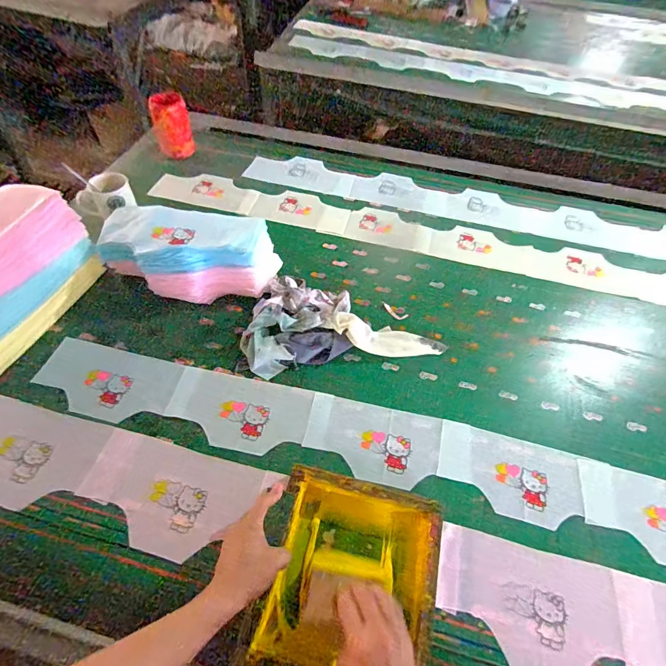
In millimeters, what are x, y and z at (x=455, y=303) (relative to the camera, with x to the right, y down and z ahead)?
(267, -64, 854)

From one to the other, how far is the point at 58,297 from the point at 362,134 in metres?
1.347

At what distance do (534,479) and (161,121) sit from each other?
47.29 inches

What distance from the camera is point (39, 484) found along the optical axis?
1.976 feet

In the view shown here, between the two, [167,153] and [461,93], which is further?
[461,93]

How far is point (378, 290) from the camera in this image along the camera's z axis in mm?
877

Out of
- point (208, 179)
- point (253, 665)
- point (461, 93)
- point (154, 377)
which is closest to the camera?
point (253, 665)

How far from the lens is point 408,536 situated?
0.574 meters

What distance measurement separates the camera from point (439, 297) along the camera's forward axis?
2.839 feet

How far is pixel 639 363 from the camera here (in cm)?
77.5

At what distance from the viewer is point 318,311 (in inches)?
30.51

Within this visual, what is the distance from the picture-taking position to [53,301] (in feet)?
2.514

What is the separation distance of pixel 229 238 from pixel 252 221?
94mm

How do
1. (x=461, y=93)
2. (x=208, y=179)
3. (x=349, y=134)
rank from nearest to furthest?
(x=208, y=179) → (x=461, y=93) → (x=349, y=134)

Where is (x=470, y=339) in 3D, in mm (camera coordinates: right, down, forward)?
(281, 13, 798)

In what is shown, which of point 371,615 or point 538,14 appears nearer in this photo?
point 371,615

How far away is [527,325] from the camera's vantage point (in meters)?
0.828

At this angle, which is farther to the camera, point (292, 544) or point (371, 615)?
point (292, 544)

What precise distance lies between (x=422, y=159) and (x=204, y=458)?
4.823 feet

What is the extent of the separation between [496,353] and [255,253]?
52.7 cm

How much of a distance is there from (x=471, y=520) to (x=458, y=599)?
0.108 meters

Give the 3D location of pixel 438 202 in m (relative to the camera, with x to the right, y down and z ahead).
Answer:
(0.289, -0.357, 1.075)

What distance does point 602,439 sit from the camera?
2.276 ft
